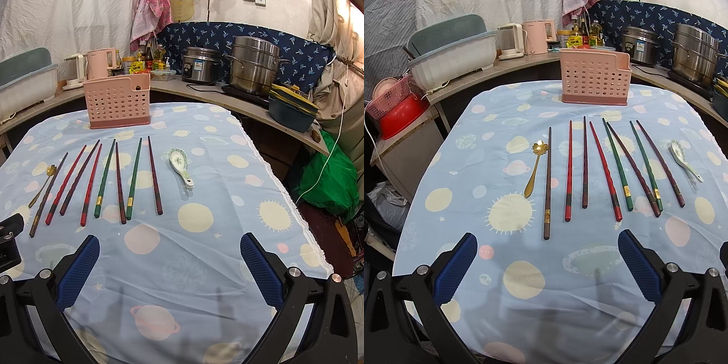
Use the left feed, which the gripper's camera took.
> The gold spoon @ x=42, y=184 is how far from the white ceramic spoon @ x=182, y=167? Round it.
0.29 meters.
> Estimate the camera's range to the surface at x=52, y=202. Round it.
0.24 meters.
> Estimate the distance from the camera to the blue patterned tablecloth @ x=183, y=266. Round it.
0.19 meters.
